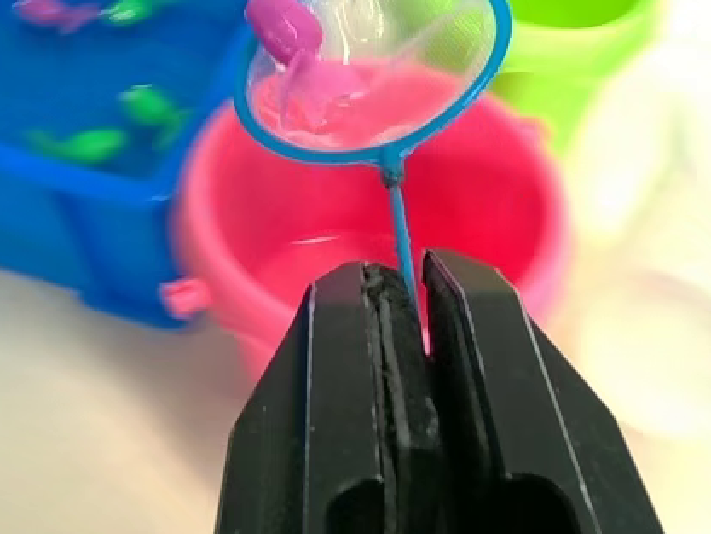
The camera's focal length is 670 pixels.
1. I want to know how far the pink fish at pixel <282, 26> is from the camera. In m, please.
~0.186 m
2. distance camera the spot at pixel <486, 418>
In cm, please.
~6.0 cm
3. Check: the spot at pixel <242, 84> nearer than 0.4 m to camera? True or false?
true
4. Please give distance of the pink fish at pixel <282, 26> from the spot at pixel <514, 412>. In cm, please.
~15.3 cm
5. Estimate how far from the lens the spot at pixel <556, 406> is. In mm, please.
~62 mm
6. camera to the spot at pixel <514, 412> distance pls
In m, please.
~0.060 m
